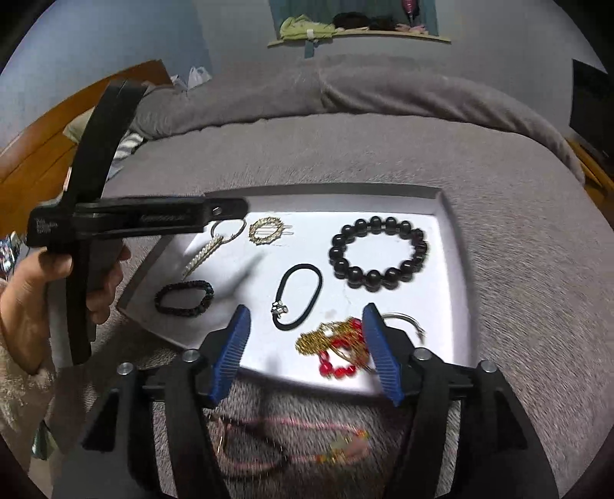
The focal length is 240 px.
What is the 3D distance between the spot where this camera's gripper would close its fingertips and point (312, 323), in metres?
0.048

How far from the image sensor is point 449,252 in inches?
6.98

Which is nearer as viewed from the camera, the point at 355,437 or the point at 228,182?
the point at 355,437

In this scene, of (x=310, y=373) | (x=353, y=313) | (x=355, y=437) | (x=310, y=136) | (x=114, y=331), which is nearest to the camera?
(x=355, y=437)

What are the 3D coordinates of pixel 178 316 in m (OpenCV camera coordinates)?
(-0.121, 0.062, 0.199)

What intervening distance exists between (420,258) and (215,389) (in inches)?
6.82

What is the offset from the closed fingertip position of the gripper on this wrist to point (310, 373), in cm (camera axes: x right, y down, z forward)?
(0.3, 4.7, 1.7)

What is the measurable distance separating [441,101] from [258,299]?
0.604 m

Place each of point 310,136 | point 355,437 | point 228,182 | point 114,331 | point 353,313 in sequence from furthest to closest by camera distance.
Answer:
point 310,136, point 228,182, point 114,331, point 353,313, point 355,437

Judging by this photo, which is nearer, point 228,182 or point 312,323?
point 312,323

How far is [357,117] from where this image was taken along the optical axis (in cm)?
50.1

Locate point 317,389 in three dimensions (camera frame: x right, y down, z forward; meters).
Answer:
(0.009, 0.090, 0.135)

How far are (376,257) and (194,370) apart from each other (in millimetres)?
173

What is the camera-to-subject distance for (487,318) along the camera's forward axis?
0.137m

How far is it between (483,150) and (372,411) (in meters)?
0.462

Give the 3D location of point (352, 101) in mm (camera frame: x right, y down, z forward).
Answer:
(126, -388, 512)

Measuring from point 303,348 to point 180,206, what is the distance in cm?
12.5

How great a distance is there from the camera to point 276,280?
210mm

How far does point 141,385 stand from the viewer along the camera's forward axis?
60 millimetres

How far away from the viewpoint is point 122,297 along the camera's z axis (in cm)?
18.1

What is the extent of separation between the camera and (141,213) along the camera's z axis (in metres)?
0.106

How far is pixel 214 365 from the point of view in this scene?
7.3 centimetres

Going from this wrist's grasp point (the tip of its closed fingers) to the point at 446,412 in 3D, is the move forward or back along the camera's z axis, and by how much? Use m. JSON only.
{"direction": "back", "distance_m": 0.082}

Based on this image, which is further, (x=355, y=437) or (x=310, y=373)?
(x=310, y=373)

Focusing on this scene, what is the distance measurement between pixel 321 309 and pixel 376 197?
0.130 metres

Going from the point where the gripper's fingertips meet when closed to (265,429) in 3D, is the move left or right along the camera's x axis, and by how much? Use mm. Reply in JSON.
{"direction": "left", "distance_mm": 26}

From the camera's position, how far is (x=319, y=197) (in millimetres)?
253
